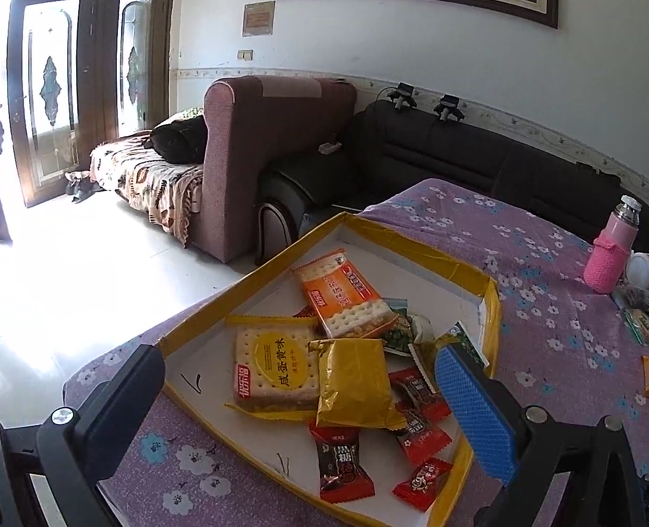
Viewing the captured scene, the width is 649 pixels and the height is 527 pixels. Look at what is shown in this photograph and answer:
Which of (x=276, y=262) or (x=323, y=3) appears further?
(x=323, y=3)

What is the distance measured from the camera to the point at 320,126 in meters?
1.617

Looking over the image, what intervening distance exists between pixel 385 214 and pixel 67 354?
1.303 m

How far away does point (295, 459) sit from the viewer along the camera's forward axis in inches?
7.56

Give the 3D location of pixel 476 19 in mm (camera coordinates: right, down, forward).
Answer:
(869, -1312, 1237)

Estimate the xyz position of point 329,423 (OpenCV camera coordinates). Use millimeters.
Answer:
(5, 106, 195)

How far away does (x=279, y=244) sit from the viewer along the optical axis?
4.997 feet

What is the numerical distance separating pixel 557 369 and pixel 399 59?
73.17 inches

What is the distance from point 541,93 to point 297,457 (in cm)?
189.2

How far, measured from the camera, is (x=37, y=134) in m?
1.709

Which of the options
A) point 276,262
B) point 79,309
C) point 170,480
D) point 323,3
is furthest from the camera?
point 323,3

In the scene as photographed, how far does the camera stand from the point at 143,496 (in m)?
0.143

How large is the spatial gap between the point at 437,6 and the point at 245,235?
170.6cm

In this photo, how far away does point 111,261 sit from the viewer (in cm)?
148.2

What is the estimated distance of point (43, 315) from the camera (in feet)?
3.528

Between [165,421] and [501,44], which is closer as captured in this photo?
[165,421]

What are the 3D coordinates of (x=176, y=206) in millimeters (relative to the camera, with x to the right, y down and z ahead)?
(-769, -294, 1537)

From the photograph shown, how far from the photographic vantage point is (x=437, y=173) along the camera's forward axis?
1.498 metres

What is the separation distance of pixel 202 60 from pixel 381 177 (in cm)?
212.9

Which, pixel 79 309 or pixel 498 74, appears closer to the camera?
pixel 79 309

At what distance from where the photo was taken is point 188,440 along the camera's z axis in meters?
0.187

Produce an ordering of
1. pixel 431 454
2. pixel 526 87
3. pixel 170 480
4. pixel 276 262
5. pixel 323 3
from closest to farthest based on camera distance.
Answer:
pixel 170 480, pixel 431 454, pixel 276 262, pixel 526 87, pixel 323 3

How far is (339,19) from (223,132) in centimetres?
123.6
